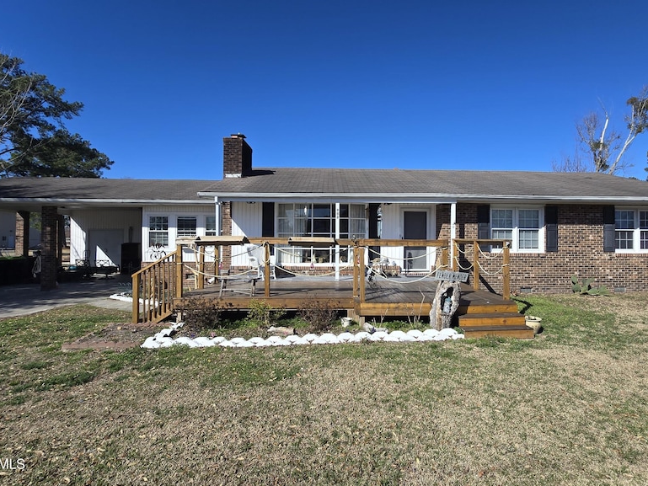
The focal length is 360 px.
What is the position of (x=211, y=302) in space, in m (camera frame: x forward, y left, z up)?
(6.62, 1.96, -1.07)

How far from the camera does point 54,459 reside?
113 inches

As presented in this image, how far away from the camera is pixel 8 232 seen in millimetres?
38688

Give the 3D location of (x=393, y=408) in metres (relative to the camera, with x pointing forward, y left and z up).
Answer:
(3.50, -0.70, -1.63)

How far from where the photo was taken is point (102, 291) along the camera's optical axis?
38.1 feet

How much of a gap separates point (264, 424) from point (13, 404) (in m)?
2.57

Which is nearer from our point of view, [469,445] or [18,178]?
[469,445]

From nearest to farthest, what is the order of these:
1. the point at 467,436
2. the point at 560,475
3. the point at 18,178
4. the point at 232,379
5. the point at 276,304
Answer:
the point at 560,475 → the point at 467,436 → the point at 232,379 → the point at 276,304 → the point at 18,178

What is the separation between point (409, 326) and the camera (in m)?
6.58

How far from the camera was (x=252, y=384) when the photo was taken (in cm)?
415

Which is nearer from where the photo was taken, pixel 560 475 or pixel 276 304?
pixel 560 475

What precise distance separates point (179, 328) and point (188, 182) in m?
10.2

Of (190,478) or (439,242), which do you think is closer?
(190,478)

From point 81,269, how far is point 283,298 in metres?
11.6

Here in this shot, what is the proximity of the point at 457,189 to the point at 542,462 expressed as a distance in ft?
28.0

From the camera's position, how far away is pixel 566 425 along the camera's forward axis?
121 inches

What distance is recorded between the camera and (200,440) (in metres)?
3.03

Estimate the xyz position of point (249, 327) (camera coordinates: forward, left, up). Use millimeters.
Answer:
(6537, 1286, -1495)

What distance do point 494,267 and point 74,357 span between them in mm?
9807

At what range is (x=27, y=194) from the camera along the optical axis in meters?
12.1

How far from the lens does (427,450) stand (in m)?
2.80

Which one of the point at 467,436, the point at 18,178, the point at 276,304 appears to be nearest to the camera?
the point at 467,436

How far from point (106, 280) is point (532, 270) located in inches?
586
